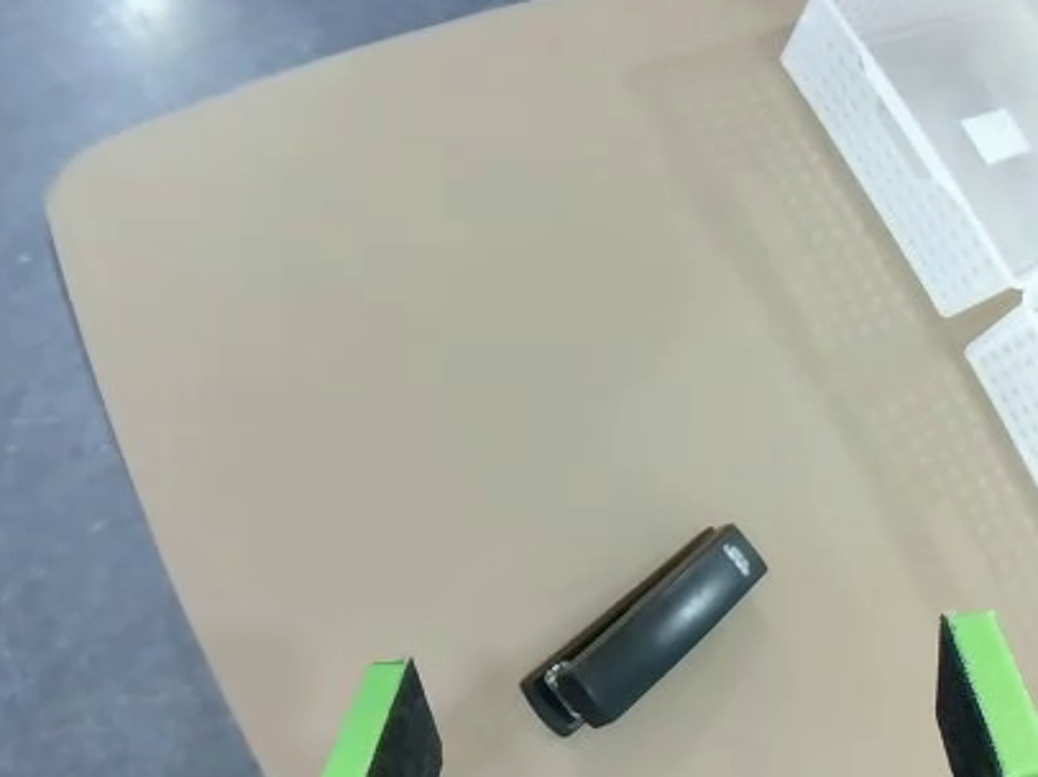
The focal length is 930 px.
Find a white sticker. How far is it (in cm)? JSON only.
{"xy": [998, 139], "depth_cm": 58.7}
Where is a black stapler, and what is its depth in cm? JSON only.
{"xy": [589, 683], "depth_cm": 35.7}
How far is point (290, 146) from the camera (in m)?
0.452
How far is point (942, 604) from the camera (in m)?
0.472
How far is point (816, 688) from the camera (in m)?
0.440
